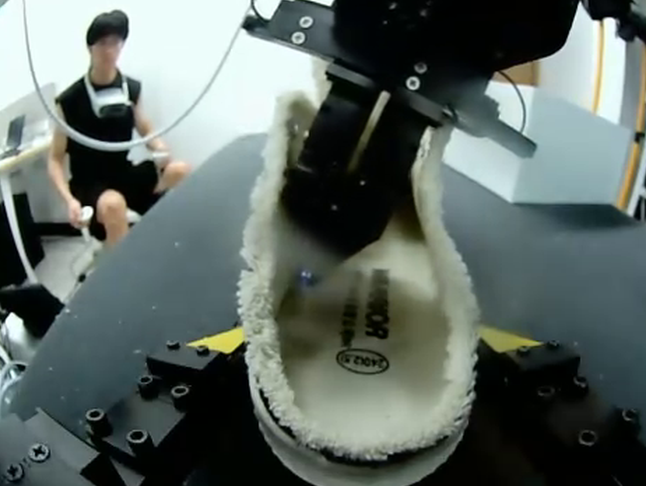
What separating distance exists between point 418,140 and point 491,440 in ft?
0.39

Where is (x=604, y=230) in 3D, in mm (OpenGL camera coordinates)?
(340, 8, -239)

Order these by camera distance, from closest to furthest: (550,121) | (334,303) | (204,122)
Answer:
(334,303) → (550,121) → (204,122)

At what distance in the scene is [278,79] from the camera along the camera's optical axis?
51.67 inches

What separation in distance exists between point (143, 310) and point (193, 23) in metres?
1.63

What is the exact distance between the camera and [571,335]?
118 millimetres

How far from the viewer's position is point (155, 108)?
1.35m

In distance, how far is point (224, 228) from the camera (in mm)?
228

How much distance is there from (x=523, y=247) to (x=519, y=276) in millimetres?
51

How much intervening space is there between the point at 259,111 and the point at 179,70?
52.6 centimetres

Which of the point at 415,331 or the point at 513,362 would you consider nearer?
the point at 513,362

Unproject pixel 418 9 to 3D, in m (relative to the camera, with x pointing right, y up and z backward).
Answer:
(0.027, 0.072, -0.067)

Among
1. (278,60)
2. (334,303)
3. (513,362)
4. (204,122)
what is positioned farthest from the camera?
(204,122)

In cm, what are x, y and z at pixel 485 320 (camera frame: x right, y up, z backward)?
(8.7, -4.4, -14.0)

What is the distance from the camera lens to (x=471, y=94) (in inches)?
3.50

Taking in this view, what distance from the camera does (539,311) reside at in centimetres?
14.0

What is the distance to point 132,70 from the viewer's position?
3.990 feet

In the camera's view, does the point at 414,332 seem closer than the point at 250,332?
No

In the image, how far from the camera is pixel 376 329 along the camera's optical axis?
0.353 ft

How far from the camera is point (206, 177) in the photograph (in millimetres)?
348

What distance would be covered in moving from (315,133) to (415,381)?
0.10 meters

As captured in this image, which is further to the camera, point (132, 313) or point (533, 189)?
point (533, 189)

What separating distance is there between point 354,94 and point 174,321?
0.449 feet
